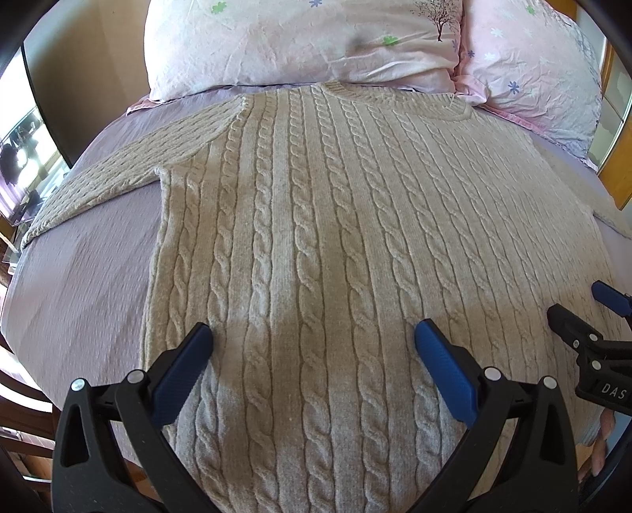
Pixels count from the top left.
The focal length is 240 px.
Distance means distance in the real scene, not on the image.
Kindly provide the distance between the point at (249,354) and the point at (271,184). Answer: 4.2 in
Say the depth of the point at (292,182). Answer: 6.2 in
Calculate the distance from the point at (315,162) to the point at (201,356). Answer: 5.7 in
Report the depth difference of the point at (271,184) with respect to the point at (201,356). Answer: 2.5 in
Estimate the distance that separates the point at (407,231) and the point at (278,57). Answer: 10.9 in
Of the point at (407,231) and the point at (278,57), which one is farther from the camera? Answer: the point at (278,57)
